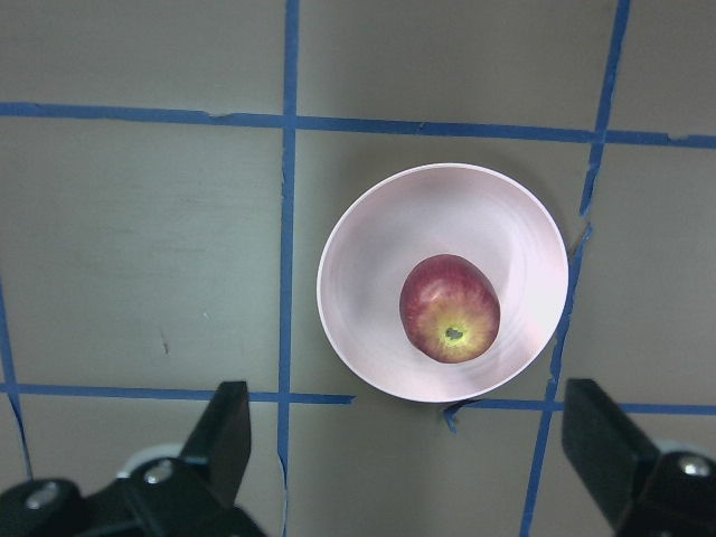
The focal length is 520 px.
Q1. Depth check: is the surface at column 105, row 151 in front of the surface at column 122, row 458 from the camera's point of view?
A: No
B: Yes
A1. B

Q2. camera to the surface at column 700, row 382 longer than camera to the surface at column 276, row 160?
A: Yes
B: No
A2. A

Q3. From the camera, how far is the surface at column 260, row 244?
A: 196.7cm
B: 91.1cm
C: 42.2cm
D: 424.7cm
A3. C

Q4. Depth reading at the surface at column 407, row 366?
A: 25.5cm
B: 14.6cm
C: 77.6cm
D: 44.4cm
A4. D

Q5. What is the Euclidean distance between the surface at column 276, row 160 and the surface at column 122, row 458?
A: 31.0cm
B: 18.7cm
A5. A

